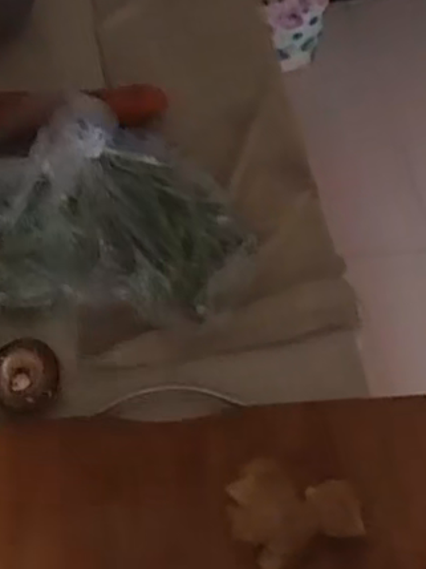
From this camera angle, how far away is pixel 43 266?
0.598 m

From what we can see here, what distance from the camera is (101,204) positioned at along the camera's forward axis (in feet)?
1.902

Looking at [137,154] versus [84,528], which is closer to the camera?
[84,528]

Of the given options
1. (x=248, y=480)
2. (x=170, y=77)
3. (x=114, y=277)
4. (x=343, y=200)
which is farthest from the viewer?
(x=343, y=200)

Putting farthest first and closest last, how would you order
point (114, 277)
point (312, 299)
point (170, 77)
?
point (170, 77) → point (312, 299) → point (114, 277)

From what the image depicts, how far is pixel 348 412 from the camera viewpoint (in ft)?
1.791

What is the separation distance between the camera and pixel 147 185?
0.598 meters

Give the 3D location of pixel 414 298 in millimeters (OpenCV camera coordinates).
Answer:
(441, 31, 1798)

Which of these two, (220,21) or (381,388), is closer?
(220,21)

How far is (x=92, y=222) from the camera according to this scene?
57.1 centimetres

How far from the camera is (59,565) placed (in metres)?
0.487

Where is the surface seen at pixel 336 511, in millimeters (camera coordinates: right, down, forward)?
(76, 141, 500)

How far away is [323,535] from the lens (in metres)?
0.499

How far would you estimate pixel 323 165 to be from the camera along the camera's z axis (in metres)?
1.730

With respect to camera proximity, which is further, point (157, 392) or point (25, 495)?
point (157, 392)

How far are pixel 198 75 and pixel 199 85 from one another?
0.012 m

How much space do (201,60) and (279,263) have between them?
39.8 cm

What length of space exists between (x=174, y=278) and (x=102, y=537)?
188 mm

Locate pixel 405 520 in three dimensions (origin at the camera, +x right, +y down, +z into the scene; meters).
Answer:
(0.119, 0.147, 0.505)

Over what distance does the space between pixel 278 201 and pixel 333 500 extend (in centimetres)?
25.3

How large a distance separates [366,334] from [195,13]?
101.9cm

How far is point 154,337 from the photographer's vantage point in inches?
23.36

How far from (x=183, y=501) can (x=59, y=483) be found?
0.083 m
